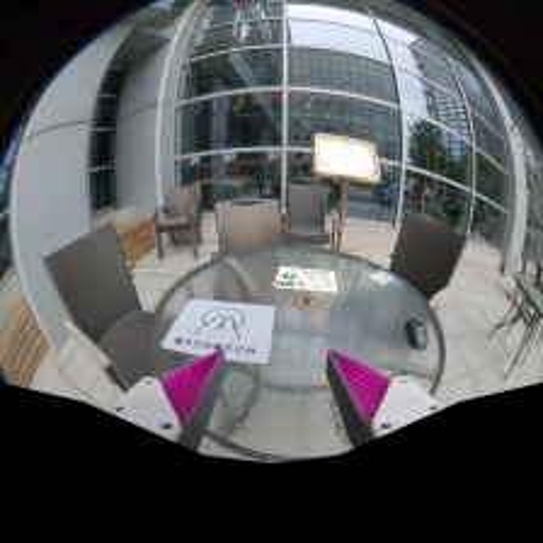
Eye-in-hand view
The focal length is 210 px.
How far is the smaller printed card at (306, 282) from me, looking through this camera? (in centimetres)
74.0 centimetres.

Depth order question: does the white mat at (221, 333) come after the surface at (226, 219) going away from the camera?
no

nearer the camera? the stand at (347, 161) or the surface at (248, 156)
It's the stand at (347, 161).

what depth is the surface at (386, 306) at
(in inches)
The surface at (386, 306) sits about 23.9 inches away.

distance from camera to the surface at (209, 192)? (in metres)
That's 3.248 metres.

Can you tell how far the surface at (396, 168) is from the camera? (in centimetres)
Somewhere near 256.7 centimetres.

